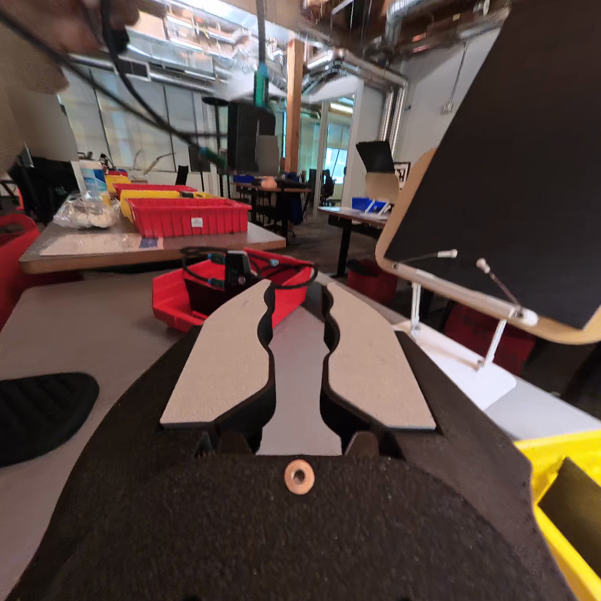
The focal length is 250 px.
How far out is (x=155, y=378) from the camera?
7.3 cm

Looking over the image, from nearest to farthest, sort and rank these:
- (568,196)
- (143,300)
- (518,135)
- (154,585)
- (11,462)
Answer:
(154,585) → (11,462) → (568,196) → (518,135) → (143,300)

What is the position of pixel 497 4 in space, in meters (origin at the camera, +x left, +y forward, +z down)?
(-2.028, 2.600, -3.051)

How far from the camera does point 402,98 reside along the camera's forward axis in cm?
437.0

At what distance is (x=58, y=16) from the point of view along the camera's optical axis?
0.790ft

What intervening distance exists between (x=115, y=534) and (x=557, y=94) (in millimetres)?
573

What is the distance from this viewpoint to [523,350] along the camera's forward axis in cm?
145.3

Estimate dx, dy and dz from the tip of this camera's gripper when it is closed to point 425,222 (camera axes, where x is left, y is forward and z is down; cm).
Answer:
(-22.0, 29.7, -12.8)

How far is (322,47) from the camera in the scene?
366.6cm

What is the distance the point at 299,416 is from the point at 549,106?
54.3 cm

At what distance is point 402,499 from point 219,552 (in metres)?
0.033

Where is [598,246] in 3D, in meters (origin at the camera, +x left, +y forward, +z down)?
(-0.339, 0.287, -0.061)

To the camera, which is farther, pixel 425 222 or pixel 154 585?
pixel 425 222

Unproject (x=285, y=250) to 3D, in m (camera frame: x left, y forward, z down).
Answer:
(0.220, 3.646, -0.722)

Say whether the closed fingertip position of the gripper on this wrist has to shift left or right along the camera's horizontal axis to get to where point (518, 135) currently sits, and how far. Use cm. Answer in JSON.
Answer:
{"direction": "right", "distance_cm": 31.4}

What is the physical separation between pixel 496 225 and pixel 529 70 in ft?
0.765

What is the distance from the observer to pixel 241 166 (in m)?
0.264

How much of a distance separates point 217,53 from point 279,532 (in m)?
6.449

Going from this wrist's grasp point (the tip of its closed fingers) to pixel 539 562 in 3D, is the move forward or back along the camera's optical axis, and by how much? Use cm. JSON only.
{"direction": "back", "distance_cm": 10.1}

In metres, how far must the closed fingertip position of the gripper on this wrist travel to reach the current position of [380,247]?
0.405

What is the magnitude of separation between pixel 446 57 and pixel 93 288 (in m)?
5.630

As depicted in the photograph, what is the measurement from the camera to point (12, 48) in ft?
0.777

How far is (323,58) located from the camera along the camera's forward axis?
366.0 centimetres

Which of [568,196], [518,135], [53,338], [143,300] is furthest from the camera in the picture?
[143,300]

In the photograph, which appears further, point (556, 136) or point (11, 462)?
point (556, 136)

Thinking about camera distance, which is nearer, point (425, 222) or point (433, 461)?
point (433, 461)

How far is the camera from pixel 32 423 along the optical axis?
289 millimetres
